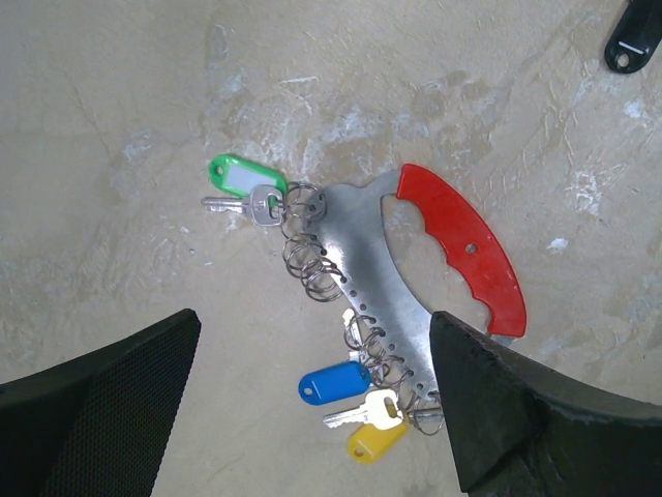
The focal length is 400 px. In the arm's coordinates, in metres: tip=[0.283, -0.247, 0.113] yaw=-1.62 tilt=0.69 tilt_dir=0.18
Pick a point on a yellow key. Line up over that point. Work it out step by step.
Yellow key: pixel (368, 444)
Where the gripper would land: (349, 269)
Offset right in the picture ≈ 0.014 m
Offset up in the picture ≈ -0.116 m
Picture right, in the arm's axes = (cos(yaw), sin(yaw)) = (cos(-1.62), sin(-1.62)) = (-0.049, -0.999)
Picture up, in the arm's axes = (-sin(yaw), cos(yaw)) = (0.999, -0.049)
Move = offset right × picture right + offset up × picture up = 0.014 × (-0.049, -0.999) + (-0.116) × (0.999, -0.049) = (-0.117, -0.008) m
Goal = tip + move = (0.283, -0.247) + (-0.117, -0.008) = (0.166, -0.255) m
Distance to move = √((-0.117)² + (-0.008)²) = 0.117 m
Lined up already (within 0.02 m)? 0.117 ≥ 0.02, so no
